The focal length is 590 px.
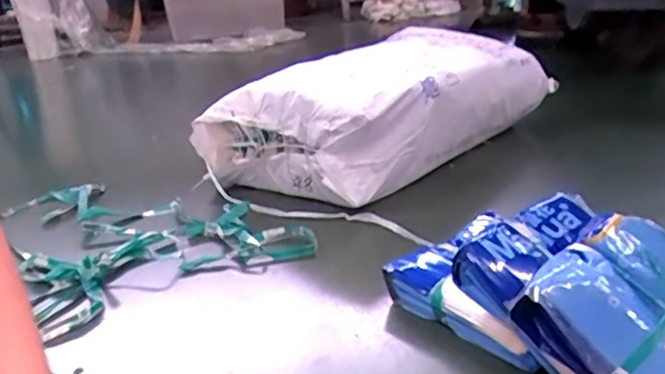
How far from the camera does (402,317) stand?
30.38 inches

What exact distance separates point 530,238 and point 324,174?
1.364ft

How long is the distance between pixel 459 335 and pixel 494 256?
0.121 m

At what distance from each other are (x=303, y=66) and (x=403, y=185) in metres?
0.313

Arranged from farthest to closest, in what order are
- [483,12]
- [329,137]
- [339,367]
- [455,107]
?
[483,12] → [455,107] → [329,137] → [339,367]

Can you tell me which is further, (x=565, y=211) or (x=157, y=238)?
(x=157, y=238)

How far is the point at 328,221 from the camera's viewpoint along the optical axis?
1042mm

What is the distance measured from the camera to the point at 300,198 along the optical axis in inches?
43.50

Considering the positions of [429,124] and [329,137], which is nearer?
[329,137]

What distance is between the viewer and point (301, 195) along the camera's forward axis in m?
1.105

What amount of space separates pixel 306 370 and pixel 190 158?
2.184 meters

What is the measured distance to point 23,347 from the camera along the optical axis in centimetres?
27.9

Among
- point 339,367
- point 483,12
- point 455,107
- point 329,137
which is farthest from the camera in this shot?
point 483,12

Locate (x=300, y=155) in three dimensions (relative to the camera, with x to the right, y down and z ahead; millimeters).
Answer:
(-56, -56, 1051)

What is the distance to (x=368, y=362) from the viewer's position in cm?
68.0

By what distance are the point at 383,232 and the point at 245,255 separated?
0.229m

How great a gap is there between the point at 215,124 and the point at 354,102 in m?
0.288

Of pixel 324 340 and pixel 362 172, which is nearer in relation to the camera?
pixel 324 340

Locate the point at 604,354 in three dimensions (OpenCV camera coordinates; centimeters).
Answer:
(24.8, 15.3, 54.2)

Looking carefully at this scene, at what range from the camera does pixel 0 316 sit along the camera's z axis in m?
0.285

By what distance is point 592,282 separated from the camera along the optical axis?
570mm

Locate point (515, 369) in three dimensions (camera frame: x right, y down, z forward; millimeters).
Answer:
(200, 199, 647)

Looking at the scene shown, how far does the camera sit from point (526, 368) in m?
0.636
